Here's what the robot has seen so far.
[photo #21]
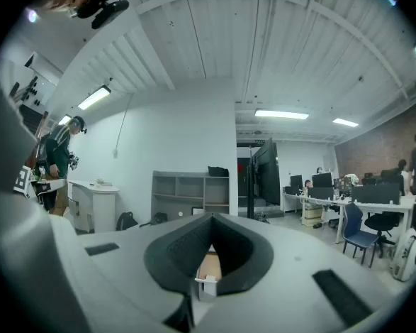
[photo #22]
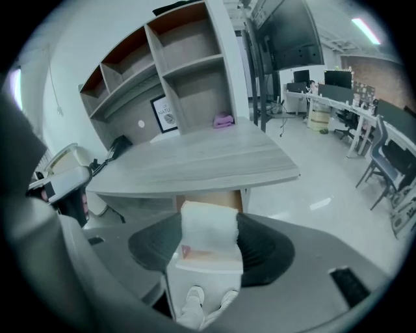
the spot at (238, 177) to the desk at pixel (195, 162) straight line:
11 cm
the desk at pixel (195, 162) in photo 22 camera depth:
23 cm
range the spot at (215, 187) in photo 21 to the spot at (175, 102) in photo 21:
138 cm
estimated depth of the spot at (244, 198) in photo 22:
23 cm
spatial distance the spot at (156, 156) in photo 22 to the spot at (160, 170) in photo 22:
10 cm
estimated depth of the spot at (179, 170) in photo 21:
127 cm
